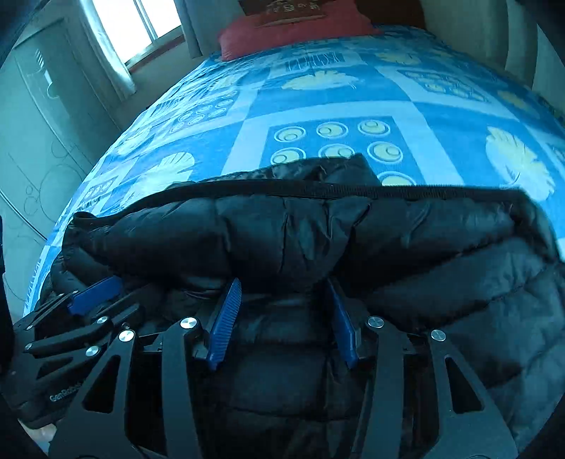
Question: What's the distance to the spot at pixel (131,120) from the camera position?
1: 574.6 centimeters 2: 158.3 centimeters 3: 1094.7 centimeters 4: 301.6 centimeters
Answer: 2

Question: How far off is the spot at pixel (295,234) from whoever took this picture?
1: 7.6 centimeters 2: 11.5 centimeters 3: 5.0 centimeters
Answer: 2

Question: How far is the spot at pixel (461,243) from where the picture was taken?
1: 35.6 centimeters 2: 23.1 centimeters 3: 15.0 centimeters 4: 9.8 centimeters
Answer: 4

Question: the camera and the spot at pixel (164,236) less than 7 centimeters apart?
1: Yes 2: No
Answer: 2

Question: The spot at pixel (131,186) — depth?
1: 39.3 centimeters 2: 27.9 centimeters 3: 19.8 centimeters
Answer: 2

Question: Tell me how far it is between the spot at pixel (131,186) and the spot at pixel (295,234).
1: 30.5 centimeters 2: 14.8 centimeters
Answer: 1

Question: Work out how far the spot at pixel (164,236) is from the spot at pixel (117,276).
1: 7.0 centimeters 2: 12.6 centimeters
Answer: 1

Question: The spot at pixel (417,230) is how far from the camera?
1: 7.3 centimeters 2: 21.6 centimeters 3: 10.5 centimeters 4: 15.0 centimeters
Answer: 3

